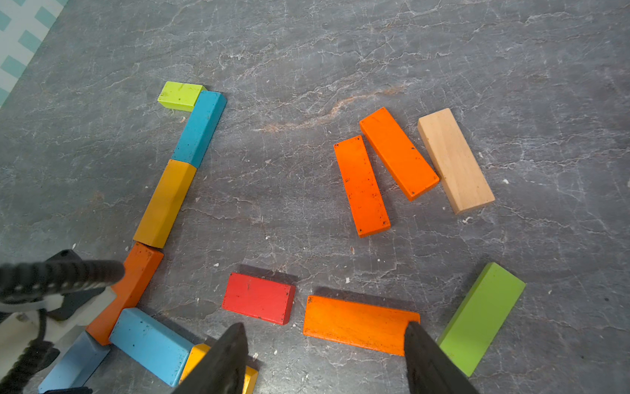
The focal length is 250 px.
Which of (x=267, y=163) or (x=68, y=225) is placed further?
(x=68, y=225)

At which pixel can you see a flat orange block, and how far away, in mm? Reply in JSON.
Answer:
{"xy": [358, 329], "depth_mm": 195}

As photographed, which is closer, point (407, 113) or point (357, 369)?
point (357, 369)

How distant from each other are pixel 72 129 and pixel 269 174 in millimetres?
338

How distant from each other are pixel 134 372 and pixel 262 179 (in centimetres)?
21.2

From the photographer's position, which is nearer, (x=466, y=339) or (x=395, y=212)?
(x=466, y=339)

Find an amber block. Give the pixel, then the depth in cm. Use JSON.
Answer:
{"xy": [164, 203], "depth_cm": 28.3}

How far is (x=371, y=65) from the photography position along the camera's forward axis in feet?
0.948

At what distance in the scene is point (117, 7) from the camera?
0.470m

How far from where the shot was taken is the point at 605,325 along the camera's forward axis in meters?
0.167

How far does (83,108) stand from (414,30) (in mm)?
487

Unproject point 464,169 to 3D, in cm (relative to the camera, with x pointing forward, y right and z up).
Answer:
(21.1, 12.9, 2.2)

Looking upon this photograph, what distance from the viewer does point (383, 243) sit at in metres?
0.224

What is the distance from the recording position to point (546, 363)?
16.9 cm

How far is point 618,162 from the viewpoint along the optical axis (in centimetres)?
19.5

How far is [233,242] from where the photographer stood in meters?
0.262

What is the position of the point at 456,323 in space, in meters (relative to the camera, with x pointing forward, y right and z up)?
(0.180, 0.105, -0.087)

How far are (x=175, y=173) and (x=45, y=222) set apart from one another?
0.677 feet

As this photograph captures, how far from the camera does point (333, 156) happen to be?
26.4 cm
